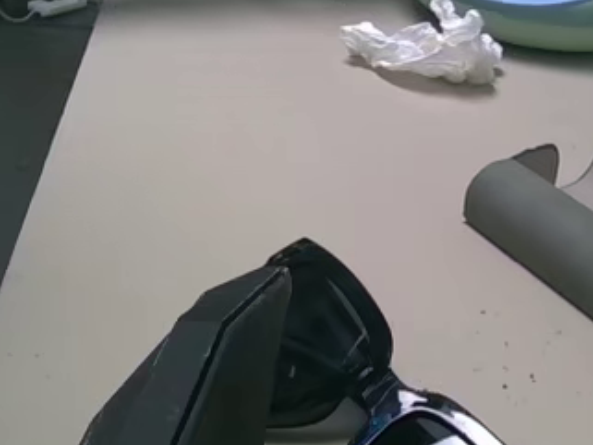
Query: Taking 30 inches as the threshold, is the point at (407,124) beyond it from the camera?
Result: nope
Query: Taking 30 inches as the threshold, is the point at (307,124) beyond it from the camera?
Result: nope
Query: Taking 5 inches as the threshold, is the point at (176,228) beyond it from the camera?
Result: yep
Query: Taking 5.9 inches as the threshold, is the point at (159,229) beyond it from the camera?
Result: yep
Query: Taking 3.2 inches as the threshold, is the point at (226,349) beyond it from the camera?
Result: yep
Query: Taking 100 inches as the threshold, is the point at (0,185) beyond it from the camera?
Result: nope
